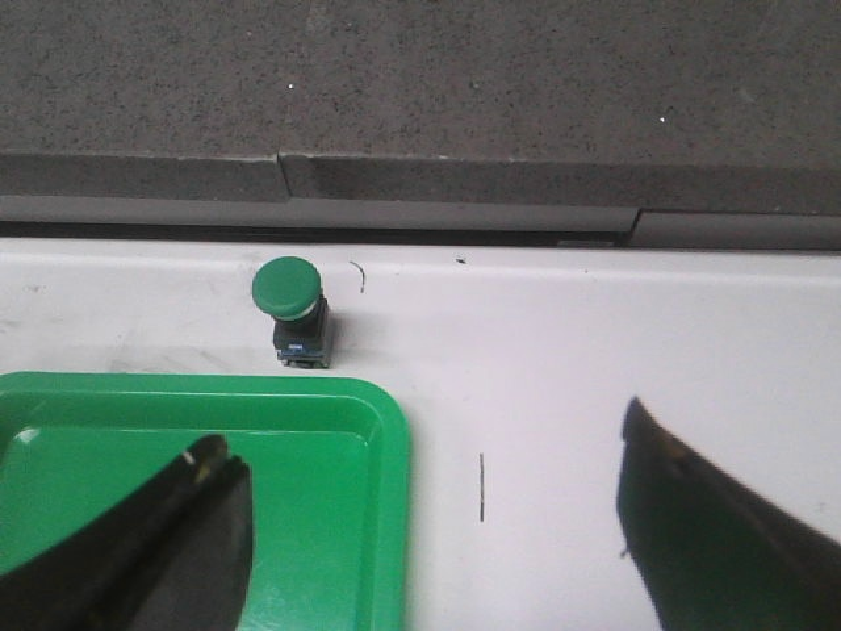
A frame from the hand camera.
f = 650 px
The distance separating the green tray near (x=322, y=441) from the fingertips is 0.276 m.
The along-axis distance from the fingertips to the green button works out to 0.235 m.
To be in line with the green button, the fingertips should slide 0.075 m to the left.
